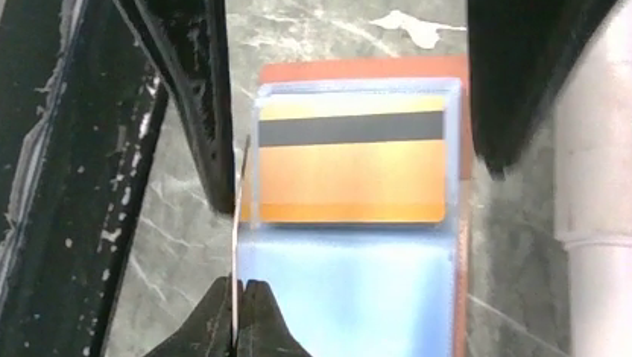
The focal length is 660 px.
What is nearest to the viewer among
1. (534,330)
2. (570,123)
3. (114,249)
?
(570,123)

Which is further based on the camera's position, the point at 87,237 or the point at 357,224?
the point at 87,237

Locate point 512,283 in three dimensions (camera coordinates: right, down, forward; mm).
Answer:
(85, 46, 292)

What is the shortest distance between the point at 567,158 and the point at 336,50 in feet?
0.448

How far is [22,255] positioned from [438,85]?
0.238 m

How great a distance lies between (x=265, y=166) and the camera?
1.029 feet

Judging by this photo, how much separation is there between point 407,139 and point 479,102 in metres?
0.130

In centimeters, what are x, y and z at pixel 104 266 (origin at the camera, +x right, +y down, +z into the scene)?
(-11.2, 4.7, 33.9)

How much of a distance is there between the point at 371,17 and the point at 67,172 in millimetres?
184

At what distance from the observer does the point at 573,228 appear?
0.238 m

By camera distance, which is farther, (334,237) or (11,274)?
(11,274)

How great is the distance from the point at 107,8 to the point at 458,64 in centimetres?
20.3

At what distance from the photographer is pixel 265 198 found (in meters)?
0.312

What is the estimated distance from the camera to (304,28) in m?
0.347

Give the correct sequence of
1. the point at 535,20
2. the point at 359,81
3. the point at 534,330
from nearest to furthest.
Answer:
the point at 535,20 < the point at 534,330 < the point at 359,81

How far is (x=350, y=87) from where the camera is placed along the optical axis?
31.1 cm

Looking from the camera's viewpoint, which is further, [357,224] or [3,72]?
[3,72]

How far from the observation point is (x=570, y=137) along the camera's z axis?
9.69 inches

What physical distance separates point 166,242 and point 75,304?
61mm

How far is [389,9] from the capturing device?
0.338 m

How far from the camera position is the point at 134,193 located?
34.7cm

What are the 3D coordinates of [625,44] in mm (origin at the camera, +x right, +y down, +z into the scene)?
(112, -48, 250)

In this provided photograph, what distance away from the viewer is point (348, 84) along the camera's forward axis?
0.312 meters
